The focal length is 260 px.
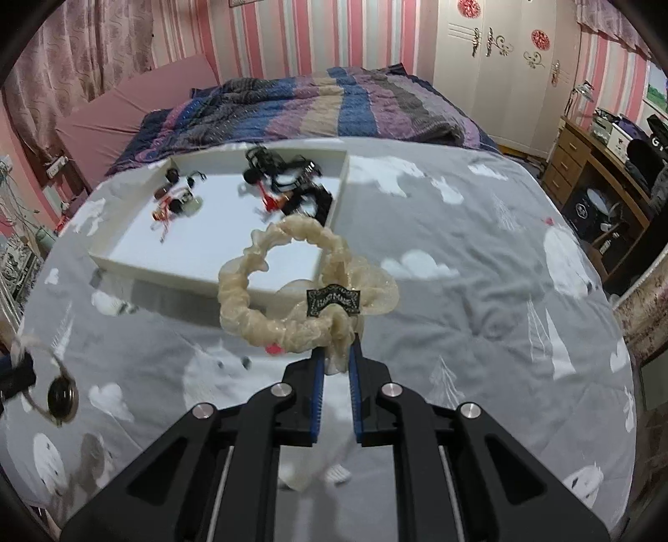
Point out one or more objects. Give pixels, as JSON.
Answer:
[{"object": "scrunchie", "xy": [292, 284]}]

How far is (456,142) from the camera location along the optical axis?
0.913 metres

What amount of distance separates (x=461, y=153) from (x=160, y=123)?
170.1cm

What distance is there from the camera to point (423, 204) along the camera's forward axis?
302 mm

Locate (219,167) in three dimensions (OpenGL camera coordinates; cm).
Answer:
(-18.6, 17.2, -36.0)

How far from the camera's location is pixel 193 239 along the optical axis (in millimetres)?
279

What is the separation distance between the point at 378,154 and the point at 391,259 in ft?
0.718

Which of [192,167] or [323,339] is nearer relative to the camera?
[323,339]

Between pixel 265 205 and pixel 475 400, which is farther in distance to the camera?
pixel 265 205

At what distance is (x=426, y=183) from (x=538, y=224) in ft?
0.602

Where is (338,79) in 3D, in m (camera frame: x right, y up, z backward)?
(0.026, 1.477, -1.539)

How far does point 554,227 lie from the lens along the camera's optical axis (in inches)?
11.10

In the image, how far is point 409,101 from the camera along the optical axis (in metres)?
1.175

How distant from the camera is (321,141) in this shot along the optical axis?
416mm

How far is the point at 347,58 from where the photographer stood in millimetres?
1887

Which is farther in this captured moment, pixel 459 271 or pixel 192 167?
pixel 192 167

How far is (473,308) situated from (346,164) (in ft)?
0.748

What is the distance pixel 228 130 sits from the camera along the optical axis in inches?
39.82
